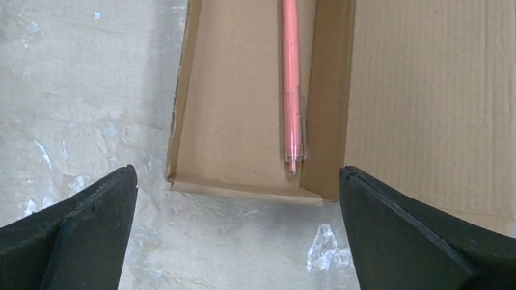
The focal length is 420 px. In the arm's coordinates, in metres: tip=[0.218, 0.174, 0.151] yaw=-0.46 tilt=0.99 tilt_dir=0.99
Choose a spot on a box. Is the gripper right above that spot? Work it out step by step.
Box: at (467, 85)
Where the gripper would land: (204, 163)
Gap right in the picture ≈ 0.139 m
Gap up in the picture ≈ 0.042 m
Picture right, in the arm's axes = (cos(yaw), sin(yaw)) = (cos(-0.46), sin(-0.46)) = (0.896, -0.444)
Picture up, in the arm's axes = (-sin(yaw), cos(yaw)) = (0.444, 0.896)
Move = gap right · picture right + gap up · picture up = 0.139 · (0.896, -0.444) + 0.042 · (0.444, 0.896) = (0.143, -0.024) m
Goal = tip + move = (0.218, 0.174) + (0.143, -0.024) = (0.361, 0.150) m
Distance to move = √(0.143² + (-0.024)²) = 0.145 m
Lined up (within 0.02 m)? 0.145 ≥ 0.02, so no
